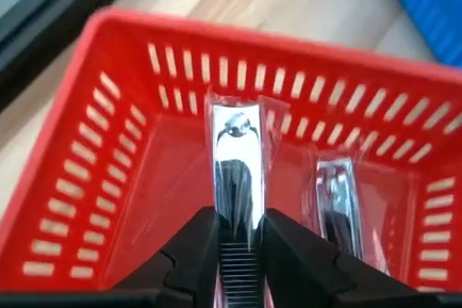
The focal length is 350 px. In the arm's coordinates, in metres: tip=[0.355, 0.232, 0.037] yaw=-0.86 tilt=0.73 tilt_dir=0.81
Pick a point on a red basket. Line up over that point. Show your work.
Red basket: pixel (446, 124)
Spot straight below the gripper: (241, 226)
Offset right in the picture ≈ 0.074 m
Offset up in the picture ≈ 0.035 m
Picture right, in the arm's axes = (cos(yaw), sin(yaw)) = (cos(-0.86), sin(-0.86)) = (0.652, -0.758)
Picture up, in the arm's axes = (-sin(yaw), cos(yaw)) = (0.758, 0.652)
Move = offset right × picture right + offset up × picture up = 0.074 × (0.652, -0.758) + 0.035 × (0.758, 0.652) = (0.075, -0.033) m
Target = tip + move = (0.355, 0.232) + (0.075, -0.033) = (0.430, 0.199) m
Distance to move = √(0.075² + (-0.033)²) = 0.082 m
Lined up before moving (within 0.02 m)? 0.082 ≥ 0.02, so no
